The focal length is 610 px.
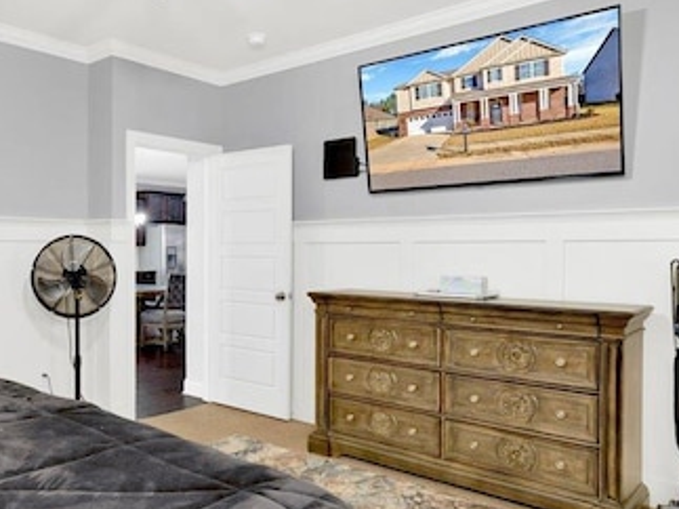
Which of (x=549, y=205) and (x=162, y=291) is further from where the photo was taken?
(x=162, y=291)

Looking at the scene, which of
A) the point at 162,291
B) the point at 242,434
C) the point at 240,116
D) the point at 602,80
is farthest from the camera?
the point at 162,291

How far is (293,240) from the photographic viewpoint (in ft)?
14.8

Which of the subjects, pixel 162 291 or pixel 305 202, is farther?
pixel 162 291

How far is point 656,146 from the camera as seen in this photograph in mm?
3329

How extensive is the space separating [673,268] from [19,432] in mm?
2850

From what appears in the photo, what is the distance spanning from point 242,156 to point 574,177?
223 cm

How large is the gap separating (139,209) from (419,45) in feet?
23.9

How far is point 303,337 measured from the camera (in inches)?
175

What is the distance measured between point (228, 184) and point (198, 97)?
708mm

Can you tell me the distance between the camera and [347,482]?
10.6ft

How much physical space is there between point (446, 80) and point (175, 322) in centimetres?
492

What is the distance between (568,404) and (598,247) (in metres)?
0.88

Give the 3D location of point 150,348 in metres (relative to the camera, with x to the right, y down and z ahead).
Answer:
(-2.48, 1.22, 7.66)

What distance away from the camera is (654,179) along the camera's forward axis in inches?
131

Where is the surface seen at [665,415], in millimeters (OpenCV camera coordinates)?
(1495, 767, 3281)

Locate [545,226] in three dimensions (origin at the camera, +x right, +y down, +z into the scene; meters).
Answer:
(1.06, -0.15, 3.60)

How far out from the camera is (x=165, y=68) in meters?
4.33

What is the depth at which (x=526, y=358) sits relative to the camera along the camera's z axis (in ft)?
10.2

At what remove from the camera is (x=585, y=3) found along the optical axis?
3.49 meters

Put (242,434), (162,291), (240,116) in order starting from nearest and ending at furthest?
(242,434), (240,116), (162,291)

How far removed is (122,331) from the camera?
13.2 ft
